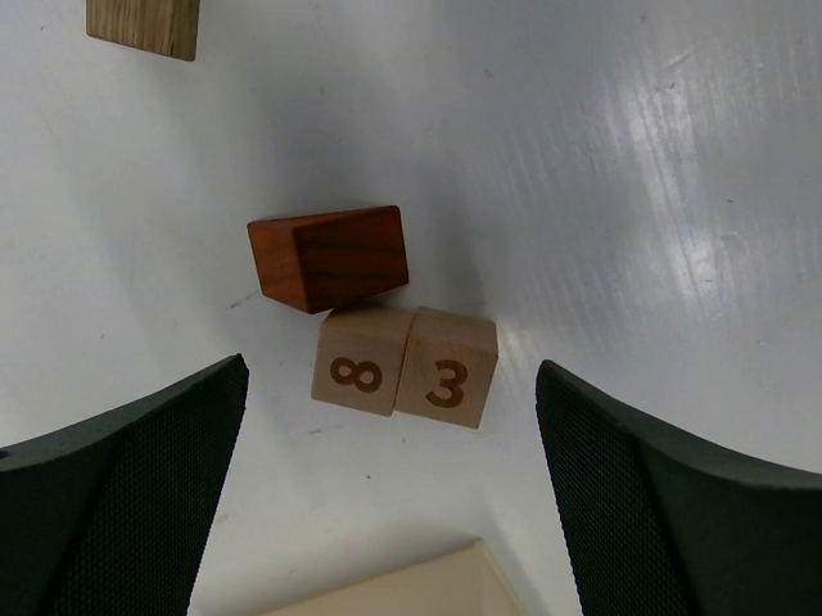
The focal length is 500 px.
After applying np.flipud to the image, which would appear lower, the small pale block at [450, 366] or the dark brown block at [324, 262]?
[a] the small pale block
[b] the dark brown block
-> [b]
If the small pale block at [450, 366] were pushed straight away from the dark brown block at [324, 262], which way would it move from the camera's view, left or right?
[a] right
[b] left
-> [a]
